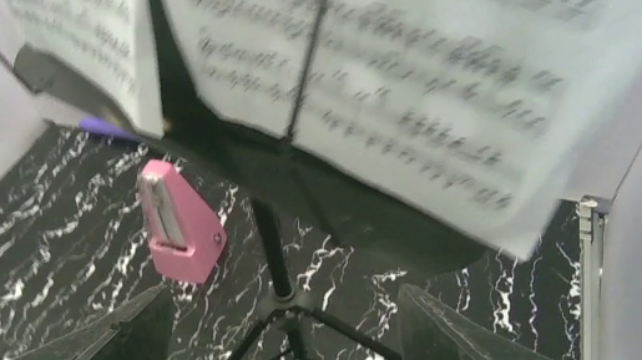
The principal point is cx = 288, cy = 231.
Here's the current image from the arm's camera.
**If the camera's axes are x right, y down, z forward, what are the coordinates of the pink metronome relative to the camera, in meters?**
(-0.155, 0.007, 0.741)

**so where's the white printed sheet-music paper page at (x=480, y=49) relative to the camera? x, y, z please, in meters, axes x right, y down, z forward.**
(0.067, -0.064, 0.169)

